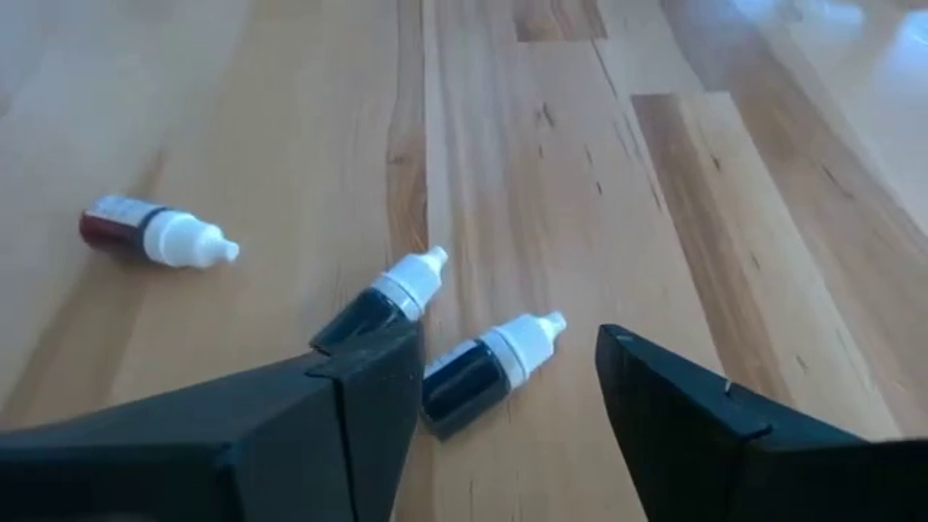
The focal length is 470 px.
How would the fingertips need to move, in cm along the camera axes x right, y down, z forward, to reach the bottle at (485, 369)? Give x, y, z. [-0.7, 1.0, 1.7]
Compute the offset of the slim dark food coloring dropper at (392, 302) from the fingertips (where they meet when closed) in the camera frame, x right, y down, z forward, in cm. [-3.4, -0.7, 2.6]
